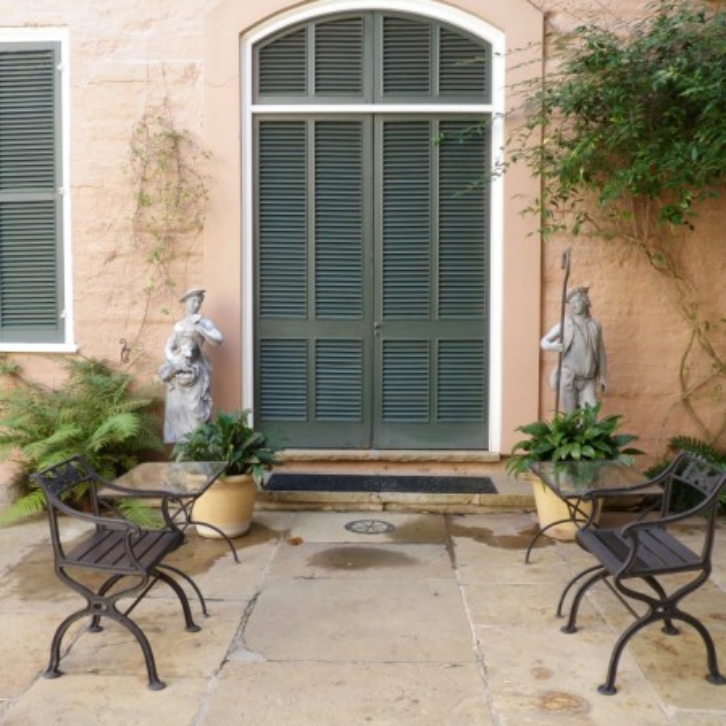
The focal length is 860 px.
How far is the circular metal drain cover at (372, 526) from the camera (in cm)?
581.6
